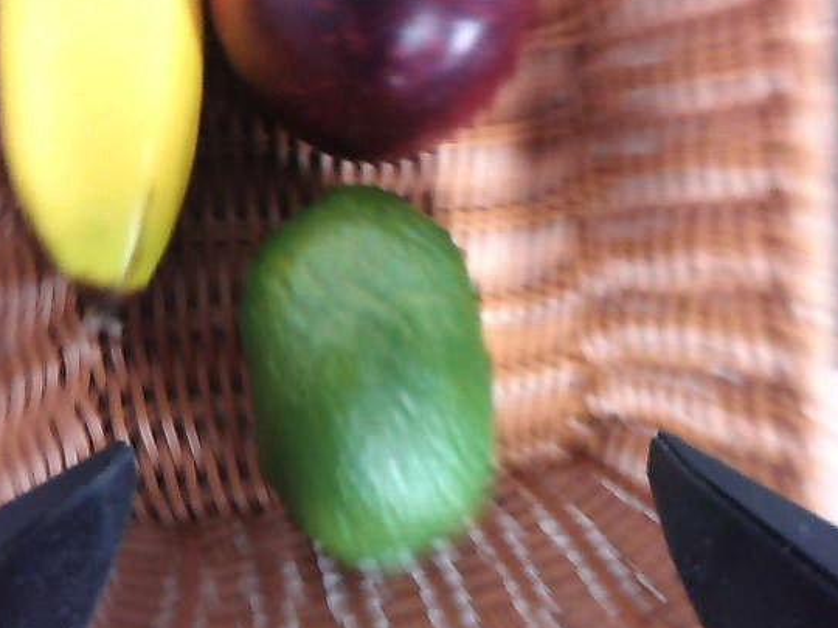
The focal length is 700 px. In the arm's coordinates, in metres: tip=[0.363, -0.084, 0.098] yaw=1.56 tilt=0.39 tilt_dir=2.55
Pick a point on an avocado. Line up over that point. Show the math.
Avocado: at (360, 317)
Spot straight below the gripper: (387, 441)
Offset right in the picture ≈ -0.004 m
Offset up in the picture ≈ 0.024 m
Picture right, in the arm's axes = (cos(yaw), sin(yaw)) = (cos(1.56), sin(1.56)) = (0.011, 1.000)
Picture up, in the arm's axes = (-sin(yaw), cos(yaw)) = (-1.000, 0.011)
Move = offset right * picture right + offset up * picture up = -0.004 * (0.011, 1.000) + 0.024 * (-1.000, 0.011) = (-0.024, -0.004) m
New position = tip + move = (0.363, -0.084) + (-0.024, -0.004) = (0.339, -0.088) m
Length of the move = sqrt((-0.024)^2 + (-0.004)^2) = 0.024 m
Lined up to begin with (within 0.02 m)? 0.024 >= 0.02, so no
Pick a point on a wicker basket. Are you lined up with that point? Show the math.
Wicker basket: at (640, 202)
Spot straight below the gripper: (387, 441)
Offset right in the picture ≈ 0.073 m
Offset up in the picture ≈ 0.049 m
Picture right, in the arm's axes = (cos(yaw), sin(yaw)) = (cos(1.56), sin(1.56)) = (0.011, 1.000)
Picture up, in the arm's axes = (-sin(yaw), cos(yaw)) = (-1.000, 0.011)
Move = offset right * picture right + offset up * picture up = 0.073 * (0.011, 1.000) + 0.049 * (-1.000, 0.011) = (-0.048, 0.074) m
New position = tip + move = (0.363, -0.084) + (-0.048, 0.074) = (0.315, -0.010) m
Length of the move = sqrt((-0.048)^2 + 0.074^2) = 0.088 m
Lined up (within 0.02 m)? 0.088 >= 0.02, so no
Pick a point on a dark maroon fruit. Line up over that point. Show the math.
Dark maroon fruit: at (371, 27)
Spot straight below the gripper: (387, 441)
Offset right in the picture ≈ -0.004 m
Offset up in the picture ≈ 0.075 m
Picture right, in the arm's axes = (cos(yaw), sin(yaw)) = (cos(1.56), sin(1.56)) = (0.011, 1.000)
Picture up, in the arm's axes = (-sin(yaw), cos(yaw)) = (-1.000, 0.011)
Move = offset right * picture right + offset up * picture up = -0.004 * (0.011, 1.000) + 0.075 * (-1.000, 0.011) = (-0.075, -0.003) m
New position = tip + move = (0.363, -0.084) + (-0.075, -0.003) = (0.288, -0.087) m
Length of the move = sqrt((-0.075)^2 + (-0.003)^2) = 0.075 m
Lined up to begin with (within 0.02 m)? 0.075 >= 0.02, so no
